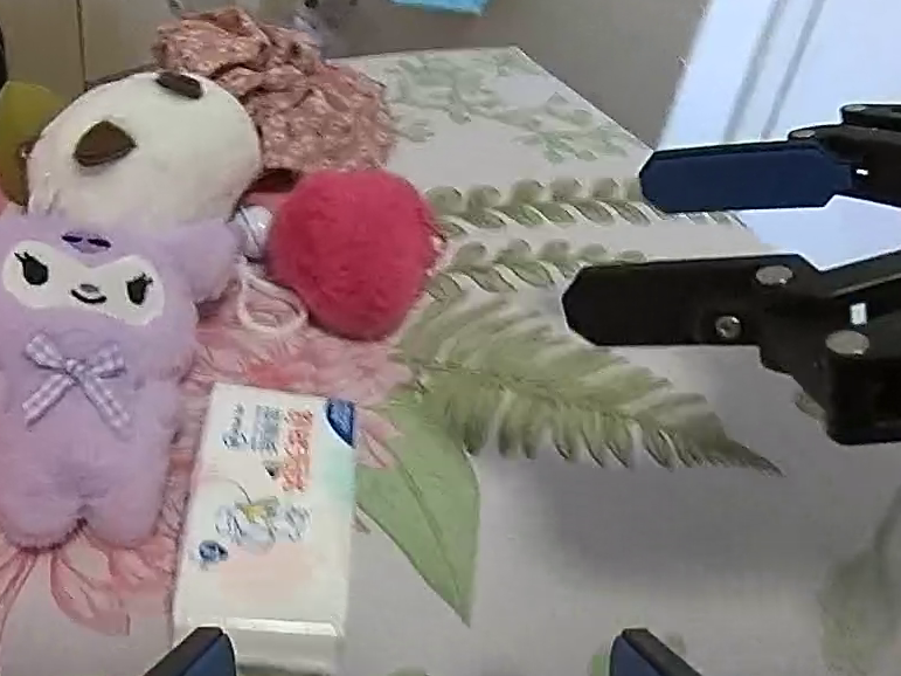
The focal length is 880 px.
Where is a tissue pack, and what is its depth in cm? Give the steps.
Pixel: (272, 528)
Edges: (185, 517), (350, 540)
Apparent size = √((350 - 185)² + (540 - 517)²) = 167 px
Physical size ≈ 4.2 cm
Distance from the camera = focal length × physical size / apparent size = 880 × 4.2 / 167 = 22.1 cm
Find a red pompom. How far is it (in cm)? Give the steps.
Pixel: (354, 253)
Edges: (273, 209), (425, 285)
Apparent size = √((425 - 273)² + (285 - 209)²) = 170 px
Physical size ≈ 5.8 cm
Distance from the camera = focal length × physical size / apparent size = 880 × 5.8 / 170 = 30.0 cm
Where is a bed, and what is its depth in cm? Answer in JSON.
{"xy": [640, 539], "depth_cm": 25.6}
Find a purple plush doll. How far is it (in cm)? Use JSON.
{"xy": [80, 376], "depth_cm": 21.6}
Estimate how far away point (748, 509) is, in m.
0.271
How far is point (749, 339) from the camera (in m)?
0.165
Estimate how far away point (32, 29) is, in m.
0.923
